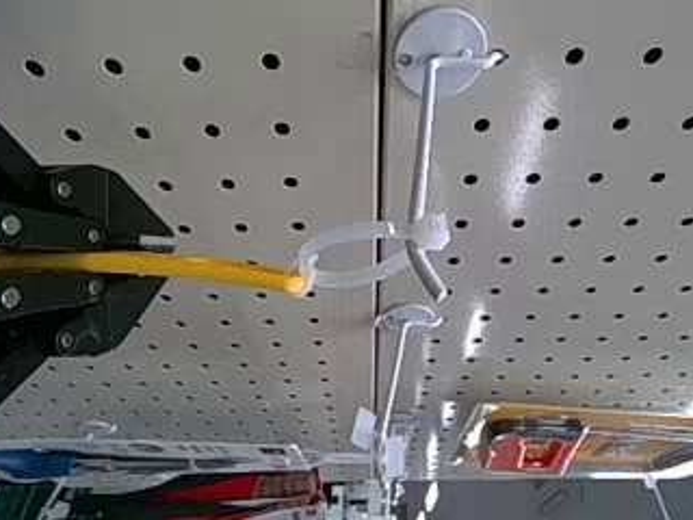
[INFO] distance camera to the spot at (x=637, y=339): 0.317 meters
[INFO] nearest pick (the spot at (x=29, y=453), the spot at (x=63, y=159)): the spot at (x=63, y=159)
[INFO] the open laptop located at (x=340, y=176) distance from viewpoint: not visible
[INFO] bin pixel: not found
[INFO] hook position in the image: (x=423, y=152)
